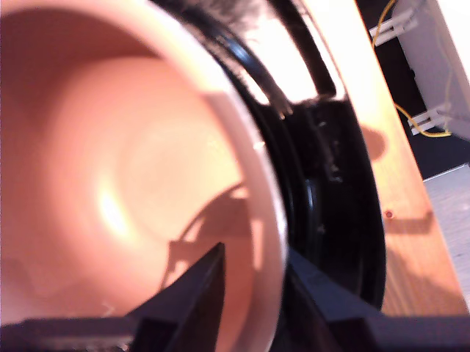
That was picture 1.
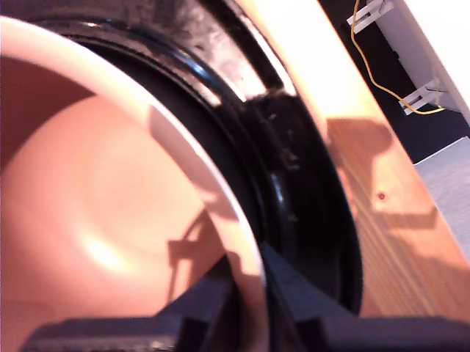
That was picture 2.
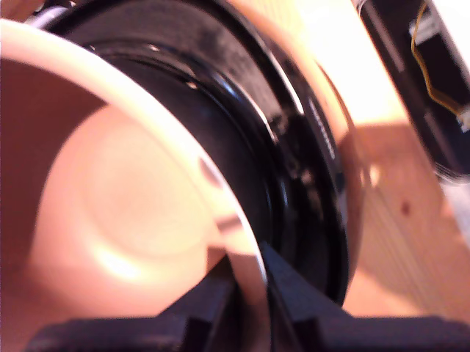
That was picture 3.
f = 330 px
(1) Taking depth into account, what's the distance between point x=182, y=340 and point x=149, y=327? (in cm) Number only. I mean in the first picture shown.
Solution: 1.9
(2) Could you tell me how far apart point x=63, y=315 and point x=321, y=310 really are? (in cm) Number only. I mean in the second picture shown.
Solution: 13.4
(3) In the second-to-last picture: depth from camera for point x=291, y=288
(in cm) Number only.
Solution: 9.2
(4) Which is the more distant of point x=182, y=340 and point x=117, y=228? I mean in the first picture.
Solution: point x=117, y=228
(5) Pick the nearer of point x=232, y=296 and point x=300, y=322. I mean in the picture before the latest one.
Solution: point x=300, y=322
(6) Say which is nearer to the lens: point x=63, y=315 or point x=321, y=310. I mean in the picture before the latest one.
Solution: point x=321, y=310
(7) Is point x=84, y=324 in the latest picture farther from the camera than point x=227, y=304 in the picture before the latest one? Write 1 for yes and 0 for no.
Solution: 0
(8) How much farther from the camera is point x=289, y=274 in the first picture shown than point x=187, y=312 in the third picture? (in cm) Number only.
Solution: 2.6
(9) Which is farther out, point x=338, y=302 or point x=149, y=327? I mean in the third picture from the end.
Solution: point x=338, y=302
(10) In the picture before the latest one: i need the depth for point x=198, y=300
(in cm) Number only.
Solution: 8.8
